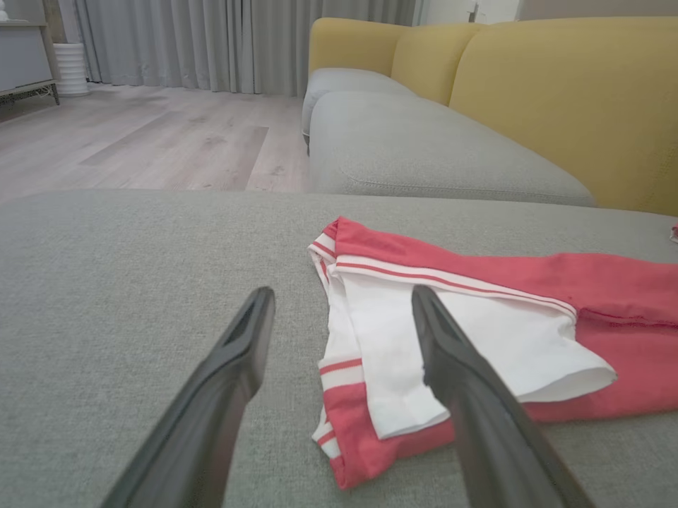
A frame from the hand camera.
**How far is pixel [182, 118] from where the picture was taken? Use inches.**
90.5 inches.

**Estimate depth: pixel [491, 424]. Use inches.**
2.5 inches.

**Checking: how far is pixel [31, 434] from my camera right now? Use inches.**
6.1 inches.

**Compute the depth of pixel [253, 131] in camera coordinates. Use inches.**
85.0 inches.

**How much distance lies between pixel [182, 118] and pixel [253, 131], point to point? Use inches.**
21.3 inches.

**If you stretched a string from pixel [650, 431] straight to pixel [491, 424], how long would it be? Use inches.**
8.0 inches.

